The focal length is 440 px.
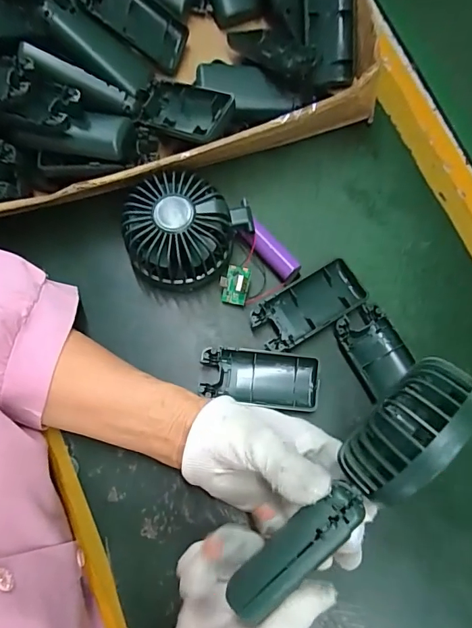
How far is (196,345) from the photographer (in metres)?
0.37

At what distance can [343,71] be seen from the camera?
1.486ft

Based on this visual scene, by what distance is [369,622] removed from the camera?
0.945 feet

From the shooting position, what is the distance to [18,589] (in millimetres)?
212

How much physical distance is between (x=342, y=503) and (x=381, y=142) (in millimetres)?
339

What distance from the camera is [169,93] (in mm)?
422

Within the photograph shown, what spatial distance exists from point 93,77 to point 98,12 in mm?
72

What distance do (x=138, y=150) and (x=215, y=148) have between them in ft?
0.24

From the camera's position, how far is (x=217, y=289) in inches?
15.17

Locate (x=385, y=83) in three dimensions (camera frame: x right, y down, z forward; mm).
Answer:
(144, -204, 465)

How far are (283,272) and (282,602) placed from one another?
24.8cm

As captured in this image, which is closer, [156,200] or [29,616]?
[29,616]

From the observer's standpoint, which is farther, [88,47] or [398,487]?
[88,47]

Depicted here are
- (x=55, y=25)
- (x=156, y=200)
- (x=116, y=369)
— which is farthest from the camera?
(x=55, y=25)

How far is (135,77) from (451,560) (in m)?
0.47

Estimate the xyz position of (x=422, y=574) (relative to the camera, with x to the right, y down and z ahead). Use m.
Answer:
(0.142, 0.200, 0.298)

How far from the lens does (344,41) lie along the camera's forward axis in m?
0.45

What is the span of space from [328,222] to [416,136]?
120 millimetres

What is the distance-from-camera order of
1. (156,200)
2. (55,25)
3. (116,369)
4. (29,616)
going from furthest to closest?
1. (55,25)
2. (156,200)
3. (116,369)
4. (29,616)

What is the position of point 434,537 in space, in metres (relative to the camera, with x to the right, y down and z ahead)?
(0.153, 0.175, 0.306)

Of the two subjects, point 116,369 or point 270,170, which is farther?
point 270,170

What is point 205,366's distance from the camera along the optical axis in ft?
1.20

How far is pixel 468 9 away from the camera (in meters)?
0.55
